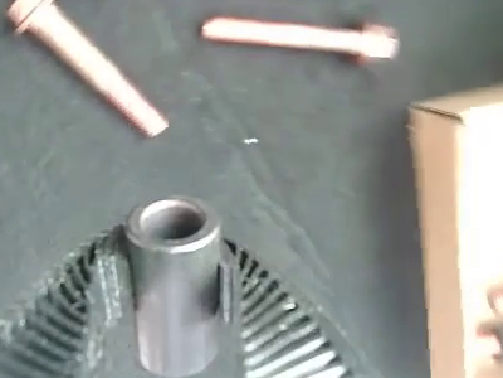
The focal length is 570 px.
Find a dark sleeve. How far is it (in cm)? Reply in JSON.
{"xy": [172, 295], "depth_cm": 11.9}
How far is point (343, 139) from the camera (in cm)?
25.7
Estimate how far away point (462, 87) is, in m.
0.26
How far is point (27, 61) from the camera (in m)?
0.23
